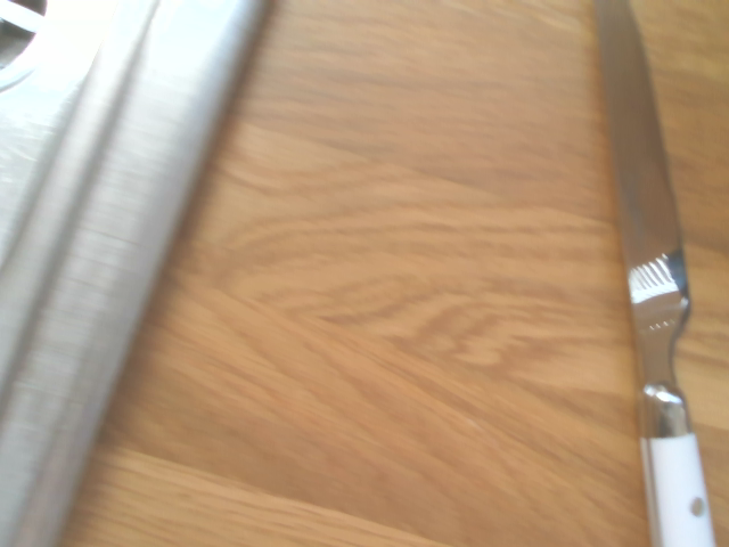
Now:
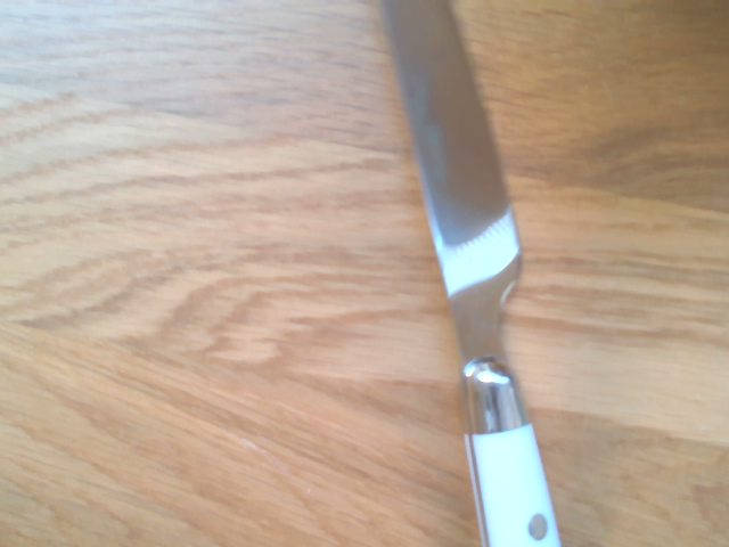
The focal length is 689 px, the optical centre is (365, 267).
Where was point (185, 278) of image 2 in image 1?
[441, 298]
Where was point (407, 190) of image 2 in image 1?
[614, 251]
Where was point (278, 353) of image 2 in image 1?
[501, 360]
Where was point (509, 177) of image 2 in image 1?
[691, 248]
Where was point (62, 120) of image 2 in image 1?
[367, 174]
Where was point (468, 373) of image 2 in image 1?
[648, 391]
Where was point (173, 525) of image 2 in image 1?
[415, 472]
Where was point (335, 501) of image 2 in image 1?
[531, 473]
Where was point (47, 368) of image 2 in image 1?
[339, 350]
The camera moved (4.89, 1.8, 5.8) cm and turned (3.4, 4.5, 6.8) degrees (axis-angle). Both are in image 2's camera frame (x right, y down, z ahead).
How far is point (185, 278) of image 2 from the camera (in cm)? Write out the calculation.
In image 1: (441, 298)
Lens distortion: small
Corrected for the turn = (441, 298) rotated by (-3.4, -4.5, -6.8) degrees = (392, 333)
Shift in x = 392 − 185 = 207 px
Pixels from centre = 392 − 365 = 27 px
Depth = (focal length × move right − pixels from centre × move ahead) / shift = (689 × 4.89 − 27 × 5.8) / 207 = (3369.21 − 156.6) / 207 = 3212.61 / 207 = 15.5 cm
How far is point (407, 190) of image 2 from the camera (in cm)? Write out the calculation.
In image 1: (614, 251)
Lens distortion: small
Corrected for the turn = (614, 251) rotated by (-3.4, -4.5, -6.8) degrees = (553, 266)
Shift in x = 553 − 407 = 146 px
Pixels from centre = 553 − 365 = 188 px
Depth = (focal length × move right − pixels from centre × move ahead) / shift = (689 × 4.89 − 188 × 5.8) / 146 = (3369.21 − 1090.4) / 146 = 2278.81 / 146 = 15.6 cm
